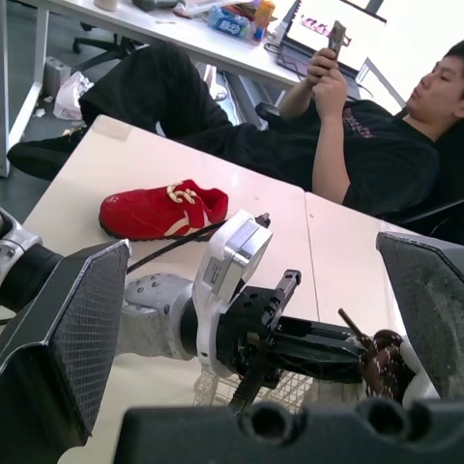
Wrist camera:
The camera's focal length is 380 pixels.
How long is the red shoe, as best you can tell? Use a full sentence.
The object referred to as the red shoe is roughly 16.6 cm long.
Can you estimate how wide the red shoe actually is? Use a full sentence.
The red shoe is roughly 6.7 cm across.
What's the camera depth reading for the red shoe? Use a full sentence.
The distance from the camera to the red shoe is 48.1 cm.
